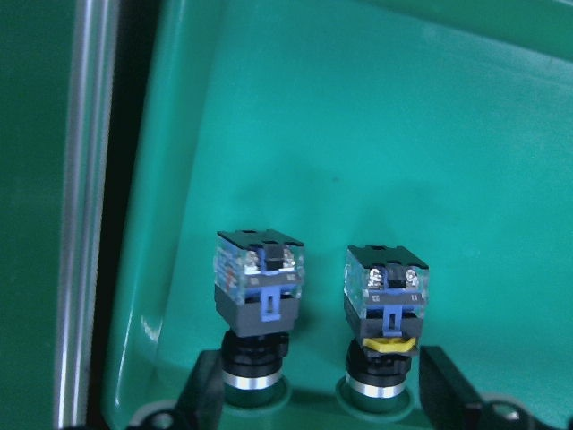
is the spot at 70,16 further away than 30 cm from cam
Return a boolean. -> False
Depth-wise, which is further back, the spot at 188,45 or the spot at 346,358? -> The spot at 346,358
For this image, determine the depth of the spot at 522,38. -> 19.4 cm
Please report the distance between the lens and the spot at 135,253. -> 18.7 cm
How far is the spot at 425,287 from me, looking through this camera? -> 18.7 cm
